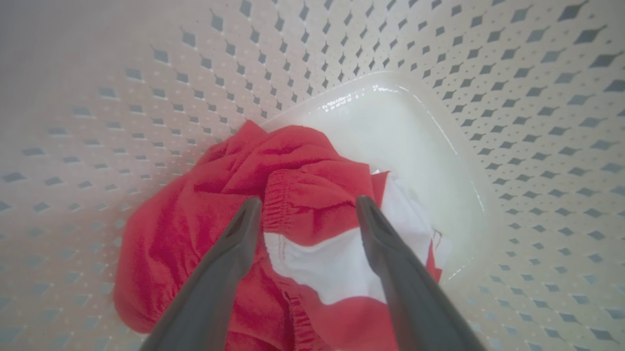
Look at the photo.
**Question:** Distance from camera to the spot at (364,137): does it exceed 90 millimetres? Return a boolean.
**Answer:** true

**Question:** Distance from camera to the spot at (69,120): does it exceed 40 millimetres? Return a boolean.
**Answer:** true

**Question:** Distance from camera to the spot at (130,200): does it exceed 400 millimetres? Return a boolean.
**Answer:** false

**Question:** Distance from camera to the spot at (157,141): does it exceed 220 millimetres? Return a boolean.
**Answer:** false

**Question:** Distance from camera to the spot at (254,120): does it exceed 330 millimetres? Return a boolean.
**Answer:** false

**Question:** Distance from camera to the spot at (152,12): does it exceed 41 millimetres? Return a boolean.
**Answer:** true

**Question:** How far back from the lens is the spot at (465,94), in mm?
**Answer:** about 146 millimetres

